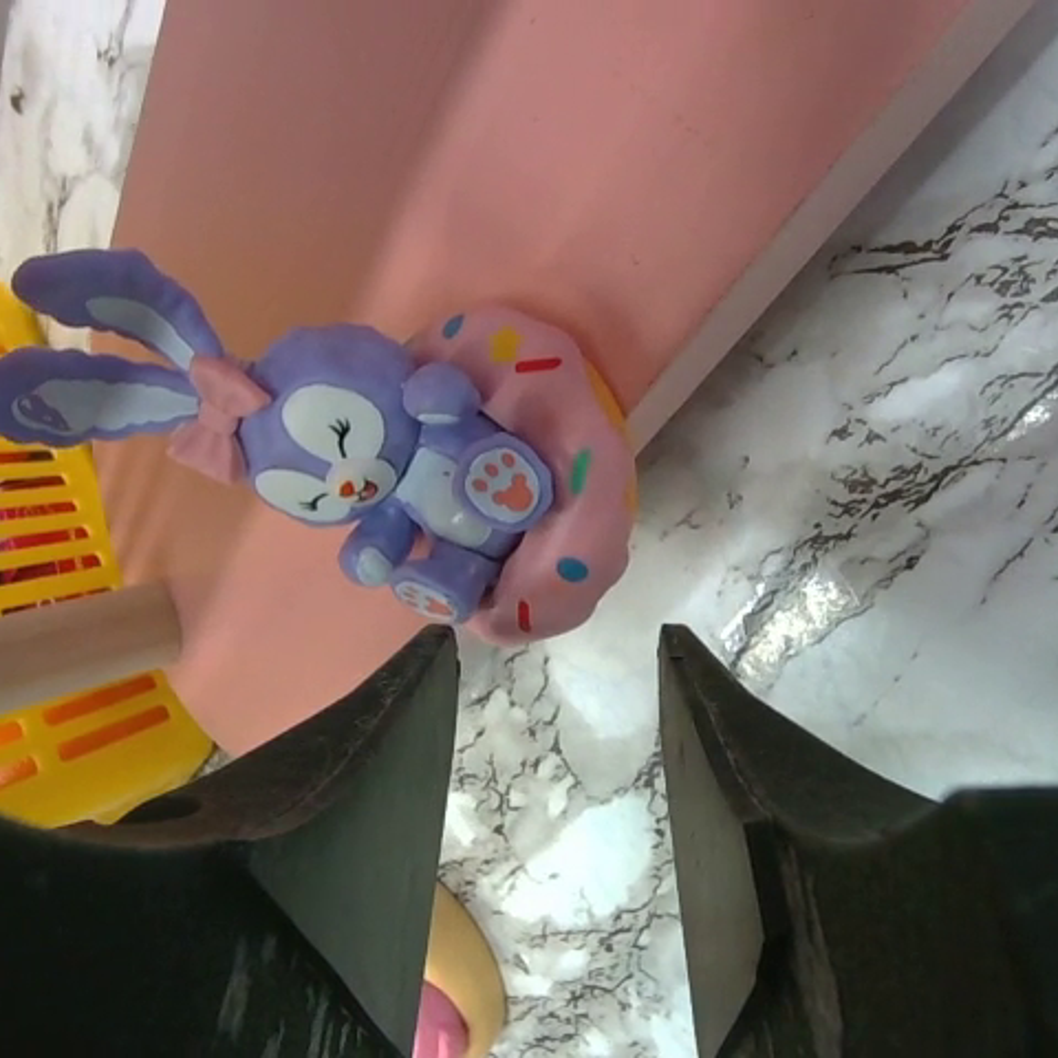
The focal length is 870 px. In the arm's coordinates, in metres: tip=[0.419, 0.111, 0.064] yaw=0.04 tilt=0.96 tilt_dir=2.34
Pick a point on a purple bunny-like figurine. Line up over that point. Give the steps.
Purple bunny-like figurine: at (344, 430)
Going straight down, the gripper lands at: (573, 641)
Gap right in the picture ~ -0.021 m
Gap up in the picture ~ 0.038 m
Picture right, in the arm's axes = (cos(yaw), sin(yaw)) = (cos(0.04), sin(0.04)) = (0.999, 0.040)
Picture up, in the arm's axes = (-sin(yaw), cos(yaw)) = (-0.040, 0.999)
Move = gap right * picture right + gap up * picture up = -0.021 * (0.999, 0.040) + 0.038 * (-0.040, 0.999) = (-0.022, 0.037) m
New position = tip + move = (0.419, 0.111) + (-0.022, 0.037) = (0.397, 0.148) m
Length of the move = sqrt((-0.022)**2 + 0.037**2) = 0.043 m
Lined up before the move (within 0.02 m)? 0.043 >= 0.02, so no
